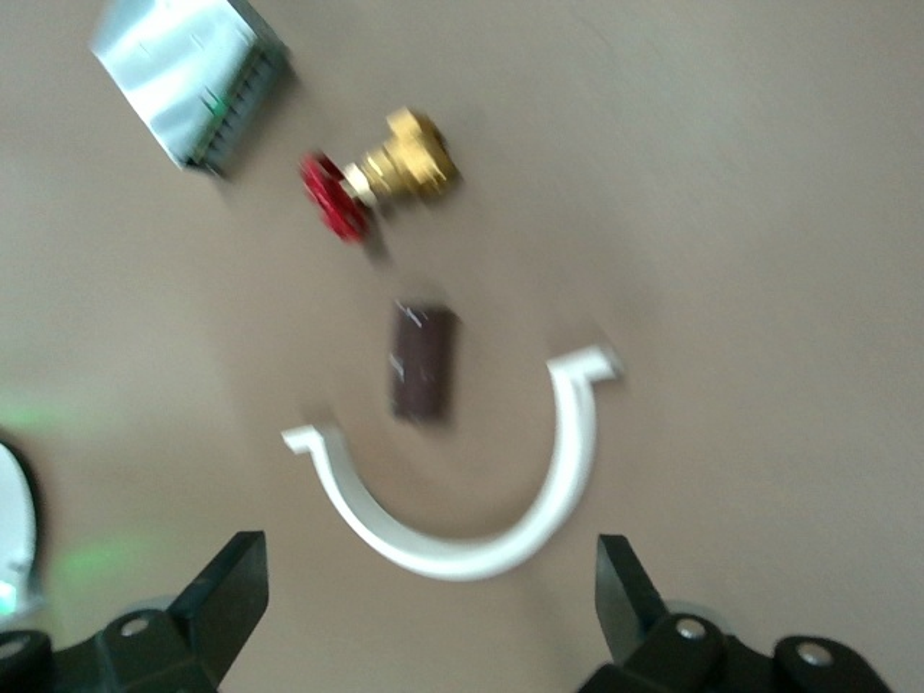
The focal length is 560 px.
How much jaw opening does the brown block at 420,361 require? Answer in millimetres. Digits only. 35
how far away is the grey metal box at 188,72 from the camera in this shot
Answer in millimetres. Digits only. 343
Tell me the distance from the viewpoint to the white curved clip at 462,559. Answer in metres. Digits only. 0.283
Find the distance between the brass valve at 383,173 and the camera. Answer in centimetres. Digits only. 29.4
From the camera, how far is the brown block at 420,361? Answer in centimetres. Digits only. 28.9
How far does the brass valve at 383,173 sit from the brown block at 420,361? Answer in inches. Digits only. 4.0
